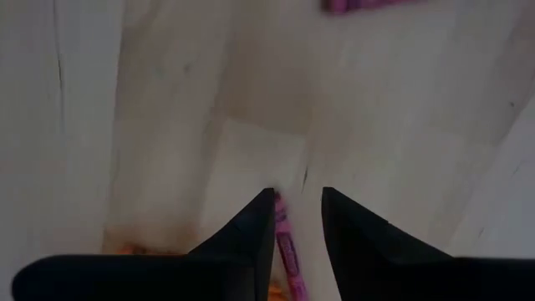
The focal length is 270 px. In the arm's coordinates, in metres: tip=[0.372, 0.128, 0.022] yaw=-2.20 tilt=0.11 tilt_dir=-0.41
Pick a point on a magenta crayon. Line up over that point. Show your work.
Magenta crayon: at (284, 242)
Going straight down, the gripper lands at: (291, 173)
Gap right in the picture ~ -0.003 m
Gap up in the picture ~ -0.040 m
Picture right, in the arm's axes = (cos(yaw), sin(yaw)) = (cos(-2.20), sin(-2.20)) = (-0.589, -0.808)
Picture up, in the arm's axes = (-sin(yaw), cos(yaw)) = (0.808, -0.589)
Move = gap right * picture right + gap up * picture up = -0.003 * (-0.589, -0.808) + (-0.040) * (0.808, -0.589) = (-0.031, 0.026) m
New position = tip + move = (0.372, 0.128) + (-0.031, 0.026) = (0.341, 0.154) m
Length of the move = sqrt((-0.031)**2 + 0.026**2) = 0.040 m
Lined up before the move (within 0.02 m)? 0.040 >= 0.02, so no
